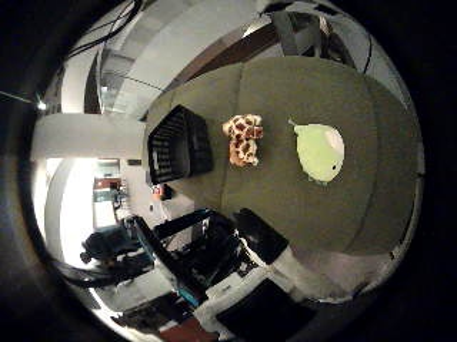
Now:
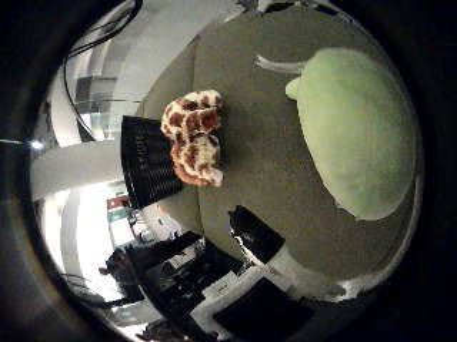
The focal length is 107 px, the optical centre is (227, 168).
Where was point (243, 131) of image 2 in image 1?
[268, 141]
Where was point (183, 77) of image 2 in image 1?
[228, 90]
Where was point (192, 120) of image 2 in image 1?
[249, 130]
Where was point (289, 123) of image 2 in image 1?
[292, 142]
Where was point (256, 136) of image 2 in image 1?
[275, 145]
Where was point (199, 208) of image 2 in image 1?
[223, 186]
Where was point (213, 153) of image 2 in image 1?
[256, 149]
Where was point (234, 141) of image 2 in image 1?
[262, 146]
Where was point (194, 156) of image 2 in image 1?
[248, 148]
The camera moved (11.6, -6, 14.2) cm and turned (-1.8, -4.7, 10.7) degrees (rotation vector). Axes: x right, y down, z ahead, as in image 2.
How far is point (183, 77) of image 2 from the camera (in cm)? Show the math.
Same point in image 1: (228, 90)
Lens distortion: too large to triangulate
Estimated depth ≈ 25.6 cm
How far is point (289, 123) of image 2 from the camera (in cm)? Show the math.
Same point in image 1: (292, 142)
Lens distortion: too large to triangulate
Estimated depth ≈ 13.5 cm
